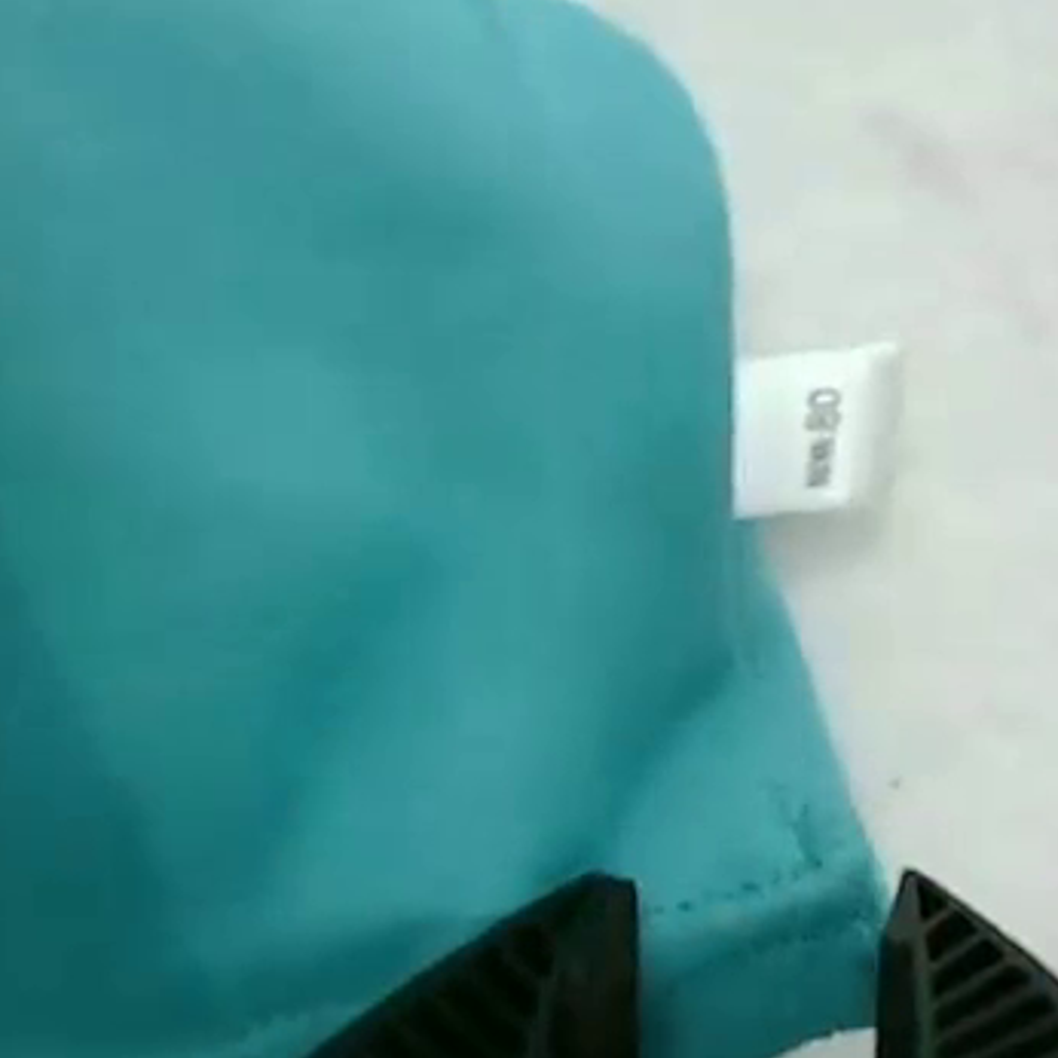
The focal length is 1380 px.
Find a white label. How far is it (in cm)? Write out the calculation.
Pixel: (811, 438)
Opposite edges: (816, 353), (816, 512)
Size in pixels = 512 - 353 = 159 px
True size ≈ 1.4 cm
Depth = focal length · true size / size in pixels = 1380 · 1.4 / 159 = 12.2 cm
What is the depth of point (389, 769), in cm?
13.1
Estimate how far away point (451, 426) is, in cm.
12.3
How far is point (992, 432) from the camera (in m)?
0.125
